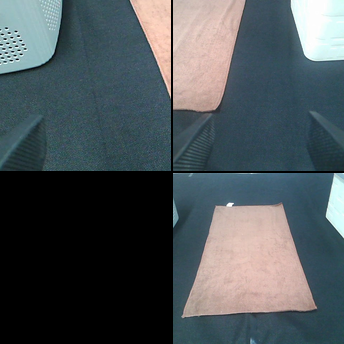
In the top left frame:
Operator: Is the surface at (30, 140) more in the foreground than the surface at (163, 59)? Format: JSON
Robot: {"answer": true}
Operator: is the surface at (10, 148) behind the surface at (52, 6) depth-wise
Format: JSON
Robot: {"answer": false}
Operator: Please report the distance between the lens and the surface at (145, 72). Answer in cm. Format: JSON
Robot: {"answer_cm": 44.4}
